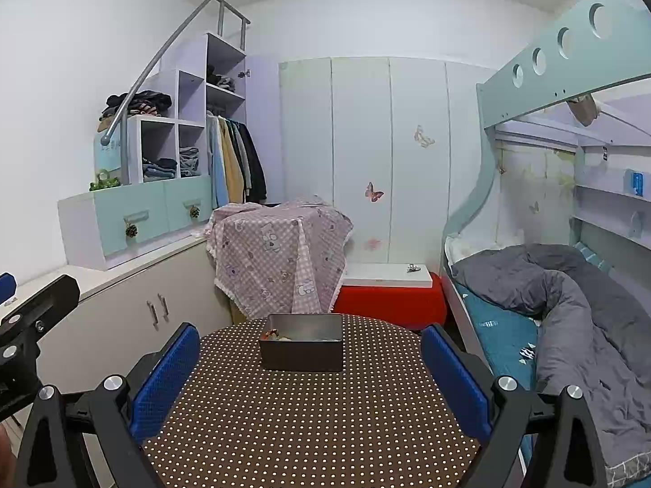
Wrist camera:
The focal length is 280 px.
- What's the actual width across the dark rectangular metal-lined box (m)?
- Approx. 0.136 m
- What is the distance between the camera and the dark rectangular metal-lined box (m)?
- Approx. 0.429 m
